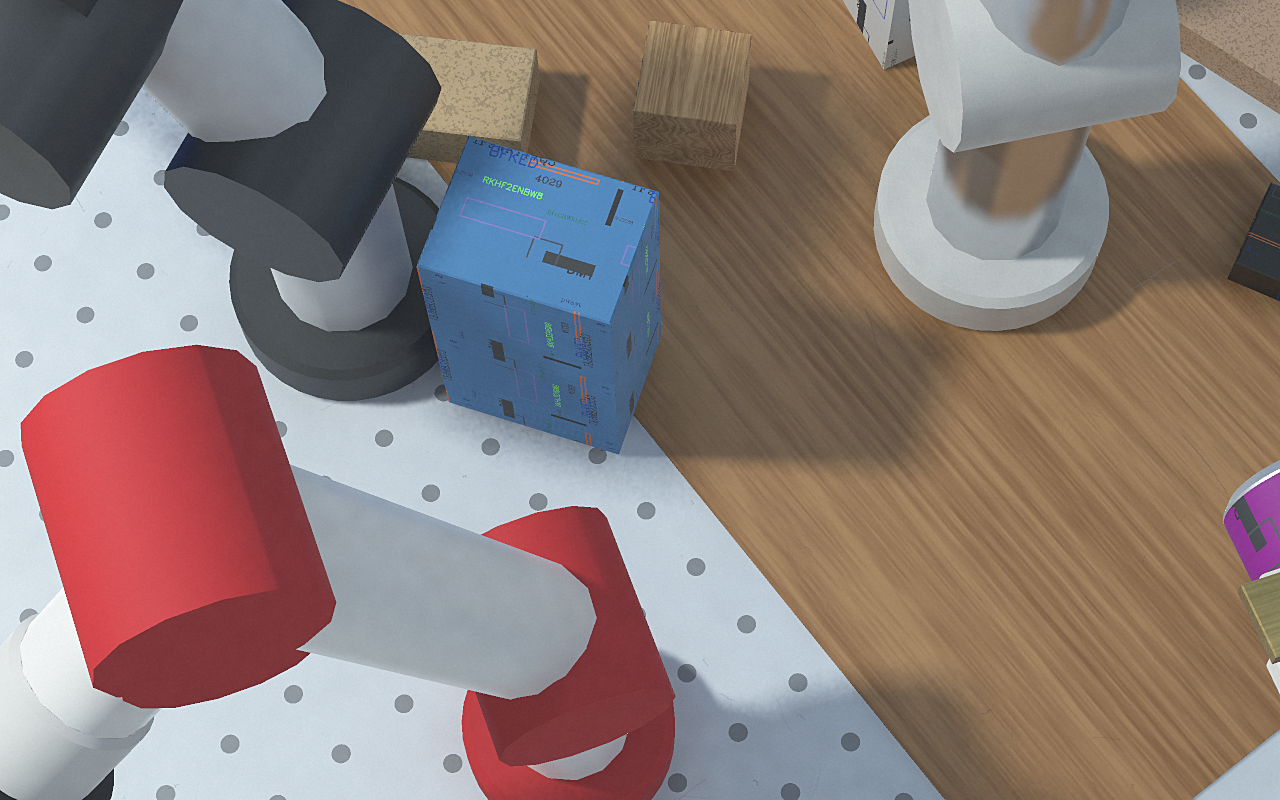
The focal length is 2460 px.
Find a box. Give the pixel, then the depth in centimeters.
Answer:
(544, 293), 103.9 centimeters

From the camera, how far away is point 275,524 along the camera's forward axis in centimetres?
70.3

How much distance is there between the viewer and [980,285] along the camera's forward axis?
46.30 inches

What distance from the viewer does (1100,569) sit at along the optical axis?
3.808 ft

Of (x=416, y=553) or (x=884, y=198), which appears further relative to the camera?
(x=884, y=198)

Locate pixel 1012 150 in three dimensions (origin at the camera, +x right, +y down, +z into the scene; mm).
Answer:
(163, -109, 1074)

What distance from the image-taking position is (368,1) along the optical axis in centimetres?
127.7

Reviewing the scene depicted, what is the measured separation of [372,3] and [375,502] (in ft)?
1.744

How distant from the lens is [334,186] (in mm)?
1018

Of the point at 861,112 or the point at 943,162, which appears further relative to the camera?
the point at 861,112

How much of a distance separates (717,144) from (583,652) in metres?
0.359

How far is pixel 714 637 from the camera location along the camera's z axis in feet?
3.782

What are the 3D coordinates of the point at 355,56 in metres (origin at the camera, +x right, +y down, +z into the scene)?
(-0.119, -0.143, 1.026)

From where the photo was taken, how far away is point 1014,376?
3.926ft

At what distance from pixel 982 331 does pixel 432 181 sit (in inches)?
11.23

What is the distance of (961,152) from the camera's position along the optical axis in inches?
43.49

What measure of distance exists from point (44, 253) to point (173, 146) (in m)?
0.085
